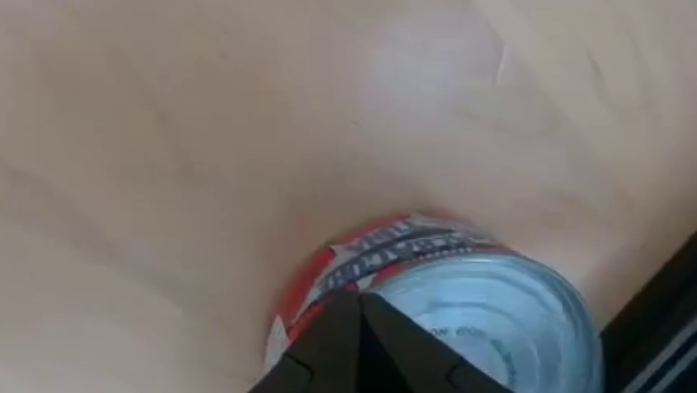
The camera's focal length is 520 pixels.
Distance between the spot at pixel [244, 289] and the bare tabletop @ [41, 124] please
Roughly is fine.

I get 0.06 meters.

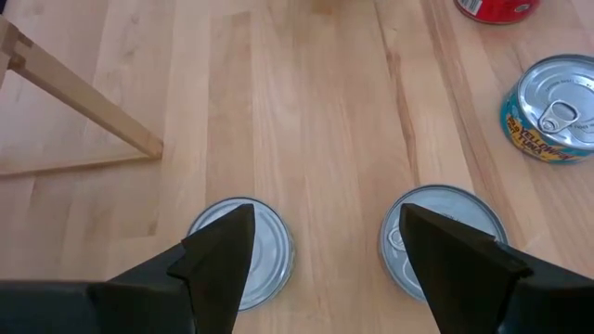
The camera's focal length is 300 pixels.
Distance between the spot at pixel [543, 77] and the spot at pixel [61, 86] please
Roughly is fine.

I get 0.36 meters.

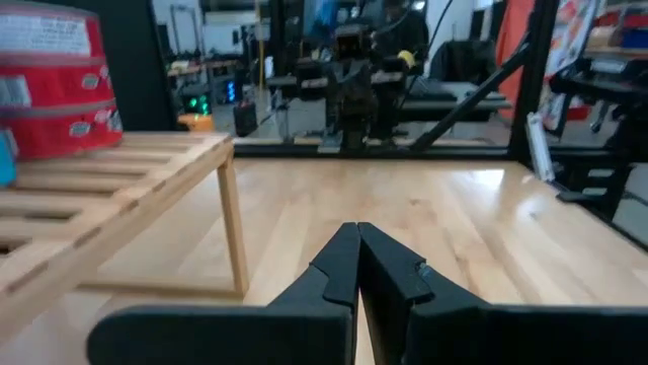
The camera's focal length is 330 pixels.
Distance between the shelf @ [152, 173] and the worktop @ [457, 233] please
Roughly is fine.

I get 0.38 meters.

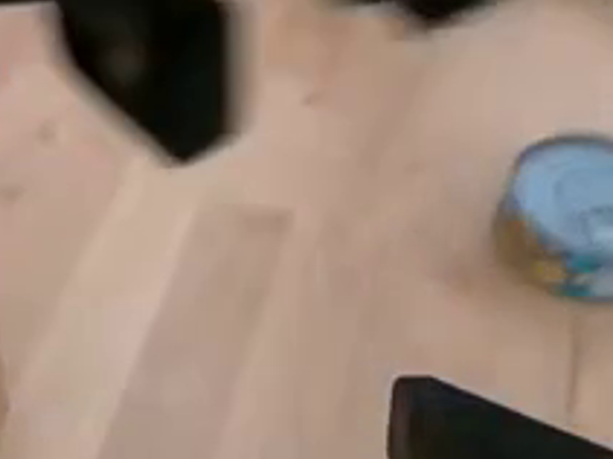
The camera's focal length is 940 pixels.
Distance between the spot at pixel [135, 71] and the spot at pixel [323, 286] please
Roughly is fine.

I get 0.26 meters.

